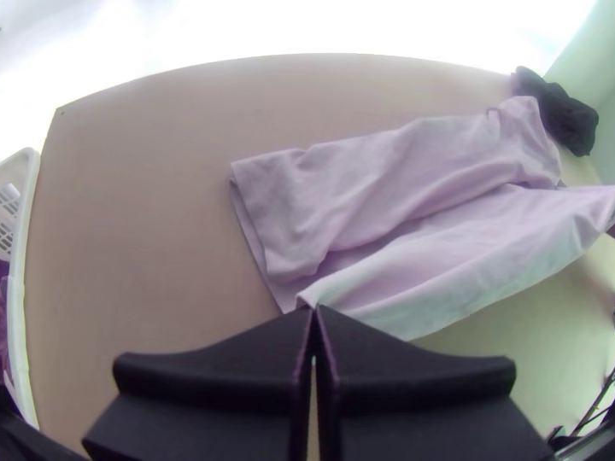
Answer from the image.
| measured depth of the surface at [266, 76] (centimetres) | 41 |
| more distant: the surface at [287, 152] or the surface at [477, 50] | surface at [477, 50] |
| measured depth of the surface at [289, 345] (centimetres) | 6 |
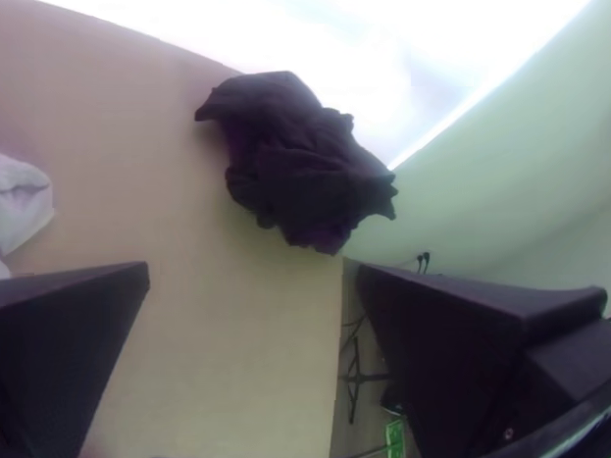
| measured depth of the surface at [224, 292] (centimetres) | 38 |
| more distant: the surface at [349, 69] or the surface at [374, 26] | surface at [349, 69] |
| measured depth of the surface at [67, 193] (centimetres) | 31 |
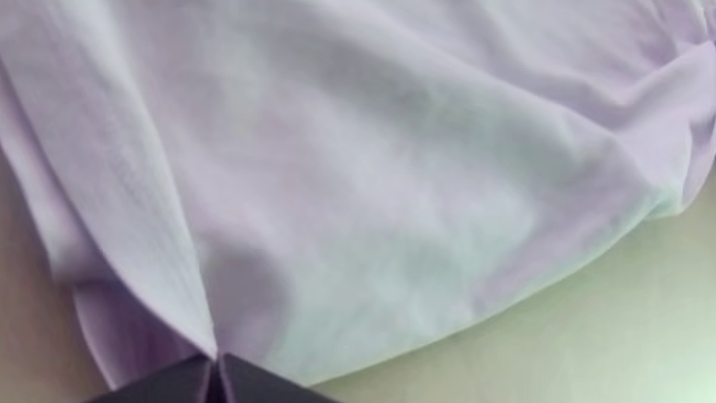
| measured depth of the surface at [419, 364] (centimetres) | 16 |
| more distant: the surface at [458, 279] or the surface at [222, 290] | surface at [458, 279] |
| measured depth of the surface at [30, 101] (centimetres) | 11 |
